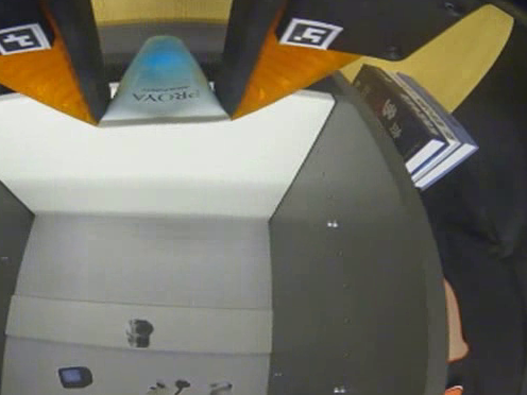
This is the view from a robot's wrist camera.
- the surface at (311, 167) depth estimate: 368mm.
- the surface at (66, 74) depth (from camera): 99mm.
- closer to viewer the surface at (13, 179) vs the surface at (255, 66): The surface at (255, 66).
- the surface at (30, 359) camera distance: 355mm.
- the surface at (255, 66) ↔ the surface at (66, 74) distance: 66mm.
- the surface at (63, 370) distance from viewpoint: 362mm.
